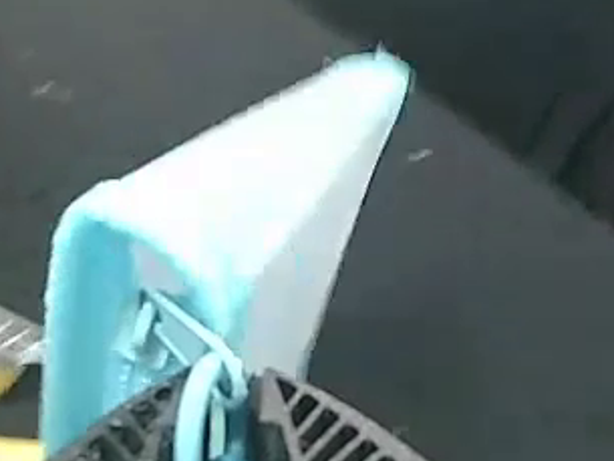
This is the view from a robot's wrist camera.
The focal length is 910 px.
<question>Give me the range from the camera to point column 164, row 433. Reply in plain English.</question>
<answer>It's 4 in away.</answer>
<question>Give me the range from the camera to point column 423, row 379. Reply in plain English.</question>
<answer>It's 14 in away.</answer>
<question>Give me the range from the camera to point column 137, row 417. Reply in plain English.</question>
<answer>It's 4 in away.</answer>
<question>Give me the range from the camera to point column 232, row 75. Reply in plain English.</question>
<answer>It's 19 in away.</answer>
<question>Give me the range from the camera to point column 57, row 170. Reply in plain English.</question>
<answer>It's 15 in away.</answer>
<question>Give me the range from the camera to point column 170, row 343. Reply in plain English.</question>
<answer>It's 5 in away.</answer>
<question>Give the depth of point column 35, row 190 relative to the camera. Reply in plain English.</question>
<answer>Close to 15 in.</answer>
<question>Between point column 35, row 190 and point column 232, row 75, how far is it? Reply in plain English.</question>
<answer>Best guess: 5 in.</answer>
